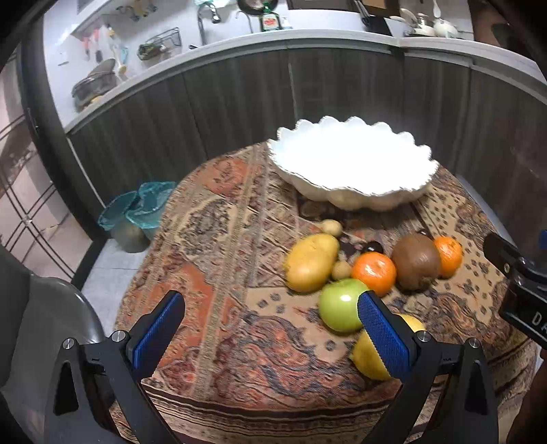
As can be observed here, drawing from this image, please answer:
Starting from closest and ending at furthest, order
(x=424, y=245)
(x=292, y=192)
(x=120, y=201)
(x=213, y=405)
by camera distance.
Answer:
(x=213, y=405) < (x=424, y=245) < (x=292, y=192) < (x=120, y=201)

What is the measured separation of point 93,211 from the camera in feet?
3.329

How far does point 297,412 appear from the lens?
0.411 feet

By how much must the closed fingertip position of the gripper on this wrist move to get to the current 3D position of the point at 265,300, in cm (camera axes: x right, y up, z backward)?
(-0.6, -3.6, -8.0)

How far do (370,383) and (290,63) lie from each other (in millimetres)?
858

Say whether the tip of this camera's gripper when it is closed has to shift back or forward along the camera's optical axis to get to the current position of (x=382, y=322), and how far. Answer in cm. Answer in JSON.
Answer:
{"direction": "back", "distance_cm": 5.3}

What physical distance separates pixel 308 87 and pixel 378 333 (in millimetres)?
812

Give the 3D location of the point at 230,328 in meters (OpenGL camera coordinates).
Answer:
(-0.041, -0.096, -0.192)

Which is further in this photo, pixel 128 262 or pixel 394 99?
pixel 128 262

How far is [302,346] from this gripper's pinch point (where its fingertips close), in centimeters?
8.5

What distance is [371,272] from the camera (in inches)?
7.07

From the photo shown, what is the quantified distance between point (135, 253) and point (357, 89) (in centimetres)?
136.2

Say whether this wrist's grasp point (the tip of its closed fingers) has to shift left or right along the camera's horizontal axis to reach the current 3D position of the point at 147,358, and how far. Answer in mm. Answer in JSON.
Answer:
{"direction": "left", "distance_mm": 48}

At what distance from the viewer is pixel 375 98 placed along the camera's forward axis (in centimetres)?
63.3

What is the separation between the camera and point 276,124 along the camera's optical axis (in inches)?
29.81

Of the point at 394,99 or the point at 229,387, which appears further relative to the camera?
the point at 394,99

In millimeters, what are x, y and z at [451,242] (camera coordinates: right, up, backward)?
(206, -12, -175)

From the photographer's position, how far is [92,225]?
1.034m

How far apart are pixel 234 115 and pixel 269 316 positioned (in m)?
0.775

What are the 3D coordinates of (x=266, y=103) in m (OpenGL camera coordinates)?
(-0.016, 0.489, -0.695)

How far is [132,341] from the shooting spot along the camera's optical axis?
0.197 feet

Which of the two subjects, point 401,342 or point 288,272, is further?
point 288,272

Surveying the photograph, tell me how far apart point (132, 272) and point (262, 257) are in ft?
3.357

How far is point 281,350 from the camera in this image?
170 mm

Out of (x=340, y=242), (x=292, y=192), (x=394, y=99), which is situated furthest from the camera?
(x=394, y=99)

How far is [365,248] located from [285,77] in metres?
0.707

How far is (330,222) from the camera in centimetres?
25.1
